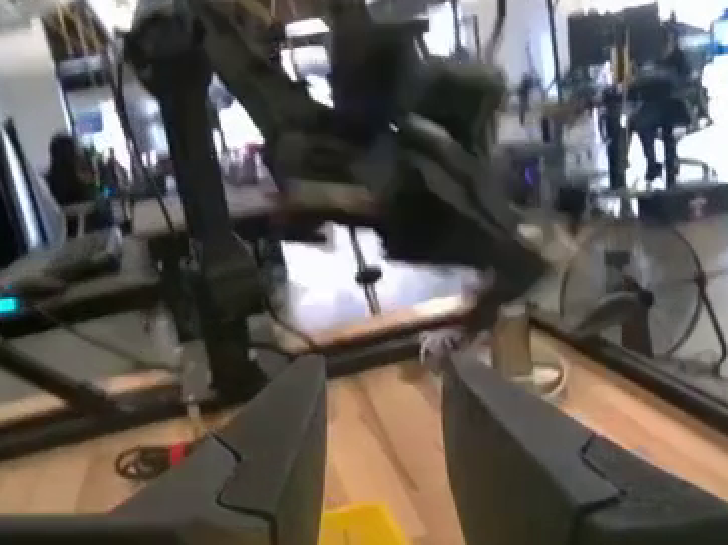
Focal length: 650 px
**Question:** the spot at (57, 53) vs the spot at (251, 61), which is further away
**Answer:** The spot at (57, 53)

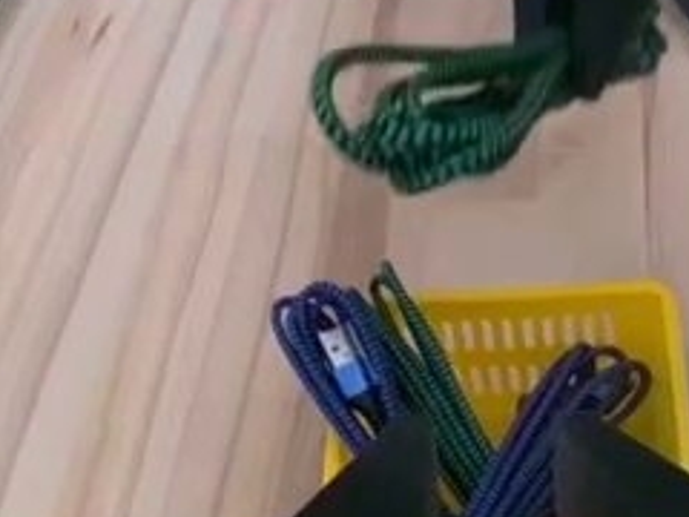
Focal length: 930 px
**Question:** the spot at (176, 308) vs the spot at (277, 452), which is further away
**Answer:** The spot at (176, 308)

